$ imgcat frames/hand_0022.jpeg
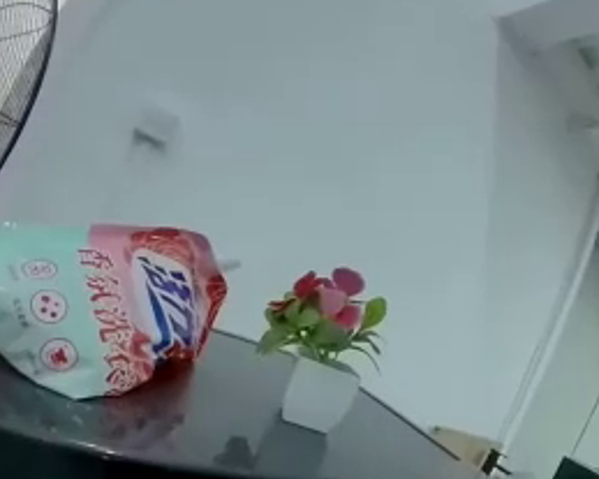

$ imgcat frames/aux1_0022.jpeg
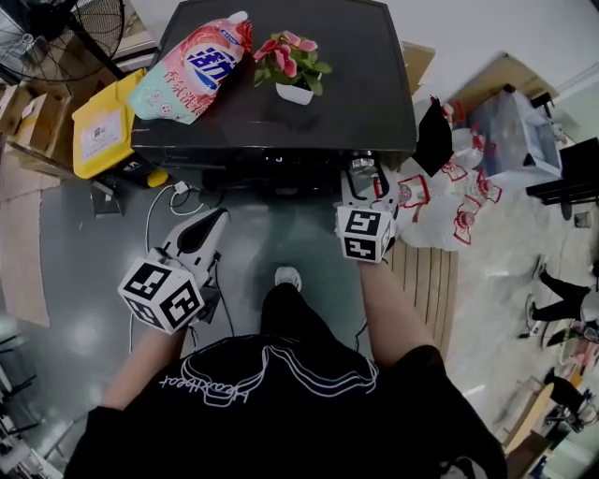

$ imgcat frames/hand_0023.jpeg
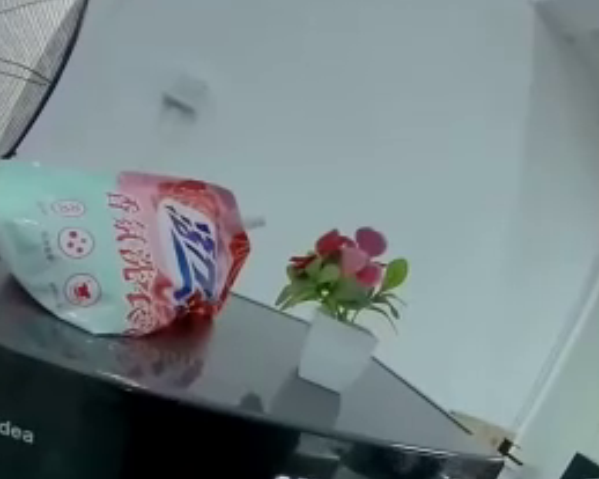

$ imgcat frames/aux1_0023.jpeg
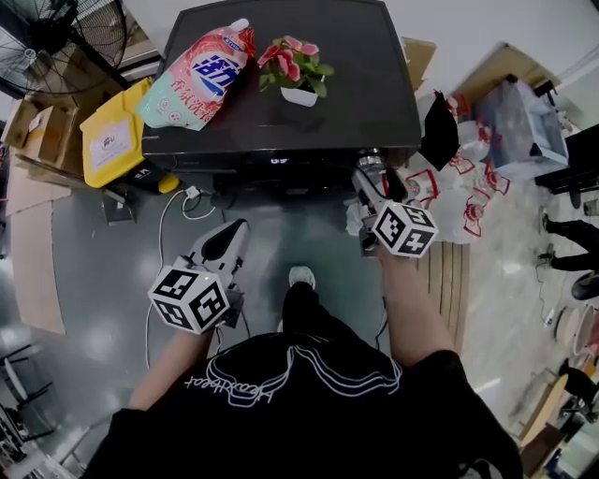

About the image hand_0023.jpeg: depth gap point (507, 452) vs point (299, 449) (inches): 43.7
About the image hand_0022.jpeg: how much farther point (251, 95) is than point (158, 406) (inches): 29.9
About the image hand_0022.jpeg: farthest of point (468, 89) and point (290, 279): point (468, 89)
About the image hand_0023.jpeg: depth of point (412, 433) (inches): 10.9
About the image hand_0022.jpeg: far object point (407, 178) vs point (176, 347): point (407, 178)
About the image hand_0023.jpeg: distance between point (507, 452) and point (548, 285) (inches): 34.2
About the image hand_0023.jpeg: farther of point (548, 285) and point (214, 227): point (548, 285)
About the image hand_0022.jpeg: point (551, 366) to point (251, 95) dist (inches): 91.6
